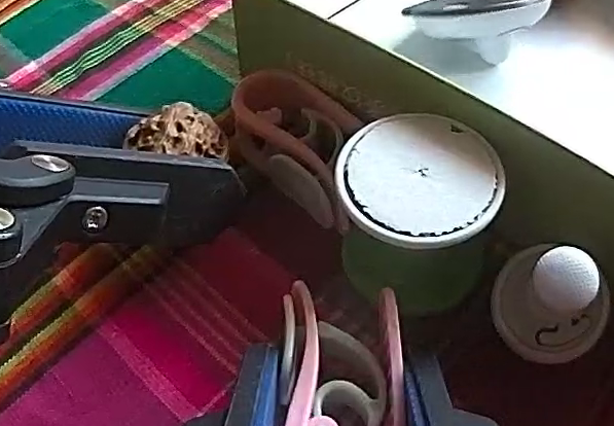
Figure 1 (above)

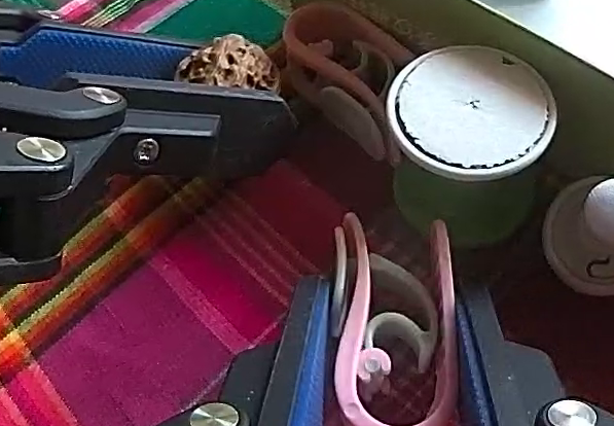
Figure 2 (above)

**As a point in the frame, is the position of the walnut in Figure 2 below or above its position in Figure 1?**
Above.

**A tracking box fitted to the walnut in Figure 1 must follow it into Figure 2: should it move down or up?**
Up.

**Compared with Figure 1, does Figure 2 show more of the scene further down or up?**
Down.

